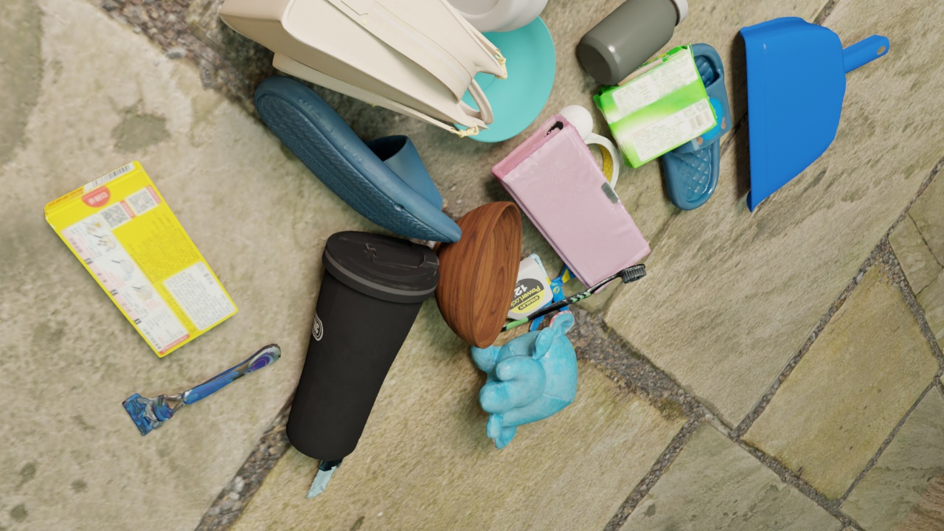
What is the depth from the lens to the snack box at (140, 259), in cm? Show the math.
Edge pixels: (88, 182), (193, 339)
Actual size parallel to the image plane ≈ 15.2 cm
Size in pixels = √((193 − 88)² + (339 − 182)²) = 189 px
Focal length ≈ 680 px
Depth = focal length × actual size ÷ size in pixels = 680 × 15.2 ÷ 189 = 54.7 cm
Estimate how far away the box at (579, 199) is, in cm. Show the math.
Edge pixels: (526, 139), (627, 267)
Actual size parallel to the image plane ≈ 17.6 cm
Size in pixels = √((627 − 526)² + (267 − 139)²) = 163 px
Depth = focal length × actual size ÷ size in pixels = 680 × 17.6 ÷ 163 = 73.4 cm
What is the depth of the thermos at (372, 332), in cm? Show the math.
Edge pixels: (388, 235), (338, 461)
Actual size parallel to the image plane ≈ 21.9 cm
Size in pixels = √((388 − 338)² + (461 − 235)²) = 231 px
Depth = focal length × actual size ÷ size in pixels = 680 × 21.9 ÷ 231 = 64.5 cm
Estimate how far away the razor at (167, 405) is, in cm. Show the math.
Edge pixels: (134, 423), (275, 343)
Actual size parallel to the image plane ≈ 14.8 cm
Size in pixels = √((275 − 134)² + (423 − 343)²) = 162 px
Depth = focal length × actual size ÷ size in pixels = 680 × 14.8 ÷ 162 = 62.1 cm
